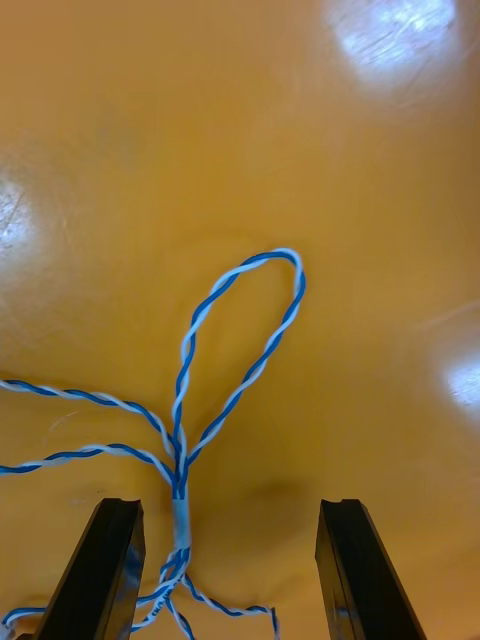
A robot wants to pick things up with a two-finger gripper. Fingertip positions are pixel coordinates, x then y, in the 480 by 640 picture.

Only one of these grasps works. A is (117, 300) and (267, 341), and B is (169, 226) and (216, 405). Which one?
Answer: A

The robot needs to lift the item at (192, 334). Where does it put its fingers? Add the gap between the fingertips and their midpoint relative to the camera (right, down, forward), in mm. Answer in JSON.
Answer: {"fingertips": [[105, 321], [271, 349]], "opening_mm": 41, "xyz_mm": [-10, 4, 96]}

